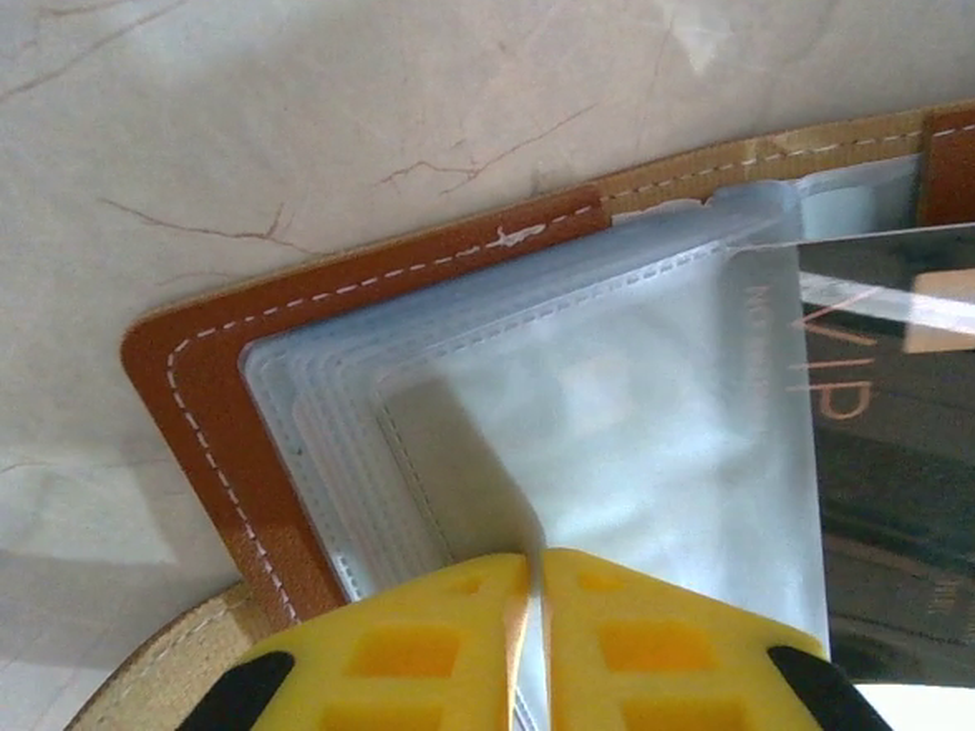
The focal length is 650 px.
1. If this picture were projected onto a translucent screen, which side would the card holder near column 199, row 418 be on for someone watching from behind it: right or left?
right
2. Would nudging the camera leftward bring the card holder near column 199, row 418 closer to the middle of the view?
yes
